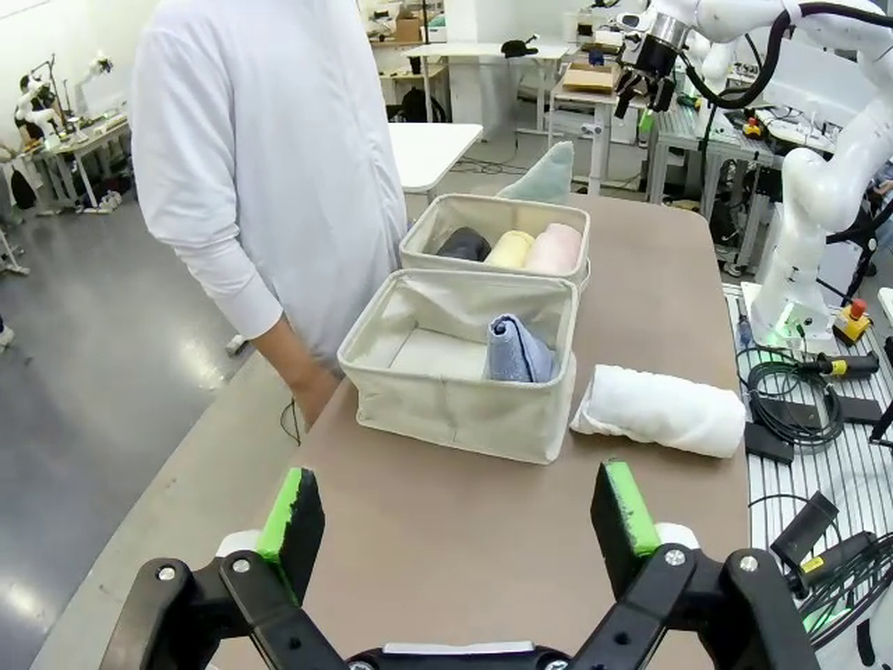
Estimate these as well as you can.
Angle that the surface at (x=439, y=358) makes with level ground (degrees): 1 deg
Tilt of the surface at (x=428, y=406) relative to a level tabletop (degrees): 87 deg
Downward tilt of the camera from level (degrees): 41 deg
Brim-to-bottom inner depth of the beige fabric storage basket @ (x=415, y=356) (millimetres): 124mm
